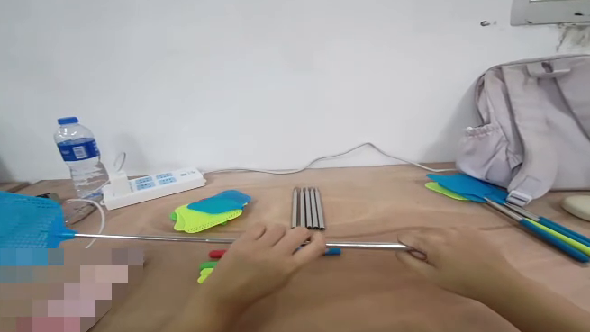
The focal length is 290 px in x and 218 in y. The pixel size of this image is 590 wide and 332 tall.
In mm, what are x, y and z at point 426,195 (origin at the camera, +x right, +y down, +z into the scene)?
(262, 76, 588)

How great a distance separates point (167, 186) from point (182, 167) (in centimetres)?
10.8

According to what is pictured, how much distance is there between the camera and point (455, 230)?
310mm

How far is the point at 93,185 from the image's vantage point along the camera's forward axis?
2.205 ft

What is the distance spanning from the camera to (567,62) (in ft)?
1.81

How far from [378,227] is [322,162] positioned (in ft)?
0.94

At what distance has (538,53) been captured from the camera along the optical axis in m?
0.61

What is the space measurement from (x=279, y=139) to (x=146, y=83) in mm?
346

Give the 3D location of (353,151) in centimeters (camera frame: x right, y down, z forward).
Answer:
(14.6, -5.2, 71.9)

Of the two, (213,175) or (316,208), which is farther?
(213,175)

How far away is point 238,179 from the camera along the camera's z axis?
2.343 feet

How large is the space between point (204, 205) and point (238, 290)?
324 mm

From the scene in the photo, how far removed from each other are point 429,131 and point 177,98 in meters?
0.61

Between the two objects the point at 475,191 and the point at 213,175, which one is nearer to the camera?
the point at 475,191

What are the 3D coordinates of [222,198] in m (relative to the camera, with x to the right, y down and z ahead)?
(-0.146, 0.083, 0.609)

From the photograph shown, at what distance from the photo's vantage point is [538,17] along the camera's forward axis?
605 mm

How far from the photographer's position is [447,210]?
529mm

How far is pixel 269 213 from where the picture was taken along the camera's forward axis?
54.4 cm

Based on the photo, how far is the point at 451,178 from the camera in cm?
61.5

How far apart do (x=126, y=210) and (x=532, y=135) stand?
0.82m
